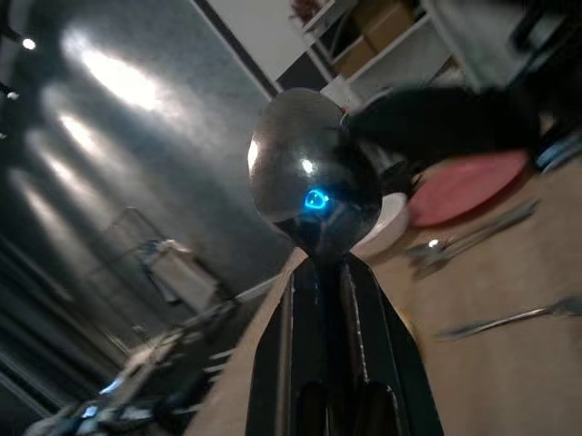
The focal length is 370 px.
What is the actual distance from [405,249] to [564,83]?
43.7 centimetres

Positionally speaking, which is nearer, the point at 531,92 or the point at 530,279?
the point at 531,92

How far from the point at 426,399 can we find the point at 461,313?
1.223 ft

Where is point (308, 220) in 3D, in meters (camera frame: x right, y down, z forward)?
(0.004, 0.001, 0.102)

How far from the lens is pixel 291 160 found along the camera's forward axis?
109 millimetres

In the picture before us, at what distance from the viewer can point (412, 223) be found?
597 mm

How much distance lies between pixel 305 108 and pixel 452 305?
365mm

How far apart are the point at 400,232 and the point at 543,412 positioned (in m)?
0.339

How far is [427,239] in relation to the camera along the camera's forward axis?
21.98 inches

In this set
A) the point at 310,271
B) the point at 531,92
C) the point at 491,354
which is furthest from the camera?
the point at 491,354

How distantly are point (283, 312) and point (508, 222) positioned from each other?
466 mm

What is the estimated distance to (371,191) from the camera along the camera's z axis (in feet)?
0.351

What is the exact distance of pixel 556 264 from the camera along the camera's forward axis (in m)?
0.359

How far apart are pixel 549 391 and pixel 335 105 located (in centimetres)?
28.3

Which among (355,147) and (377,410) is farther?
(355,147)

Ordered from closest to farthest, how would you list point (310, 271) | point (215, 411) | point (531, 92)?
point (310, 271), point (531, 92), point (215, 411)

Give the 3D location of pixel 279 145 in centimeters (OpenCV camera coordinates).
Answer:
(-0.4, -2.2, 11.5)

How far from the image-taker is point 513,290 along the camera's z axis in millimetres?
371

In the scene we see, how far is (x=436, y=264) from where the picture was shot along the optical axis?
49.4 cm

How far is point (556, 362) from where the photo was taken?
28.6cm

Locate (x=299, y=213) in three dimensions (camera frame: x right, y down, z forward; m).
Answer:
(0.002, -0.001, 0.104)

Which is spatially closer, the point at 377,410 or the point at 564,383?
the point at 377,410

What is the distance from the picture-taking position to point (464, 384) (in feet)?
1.065
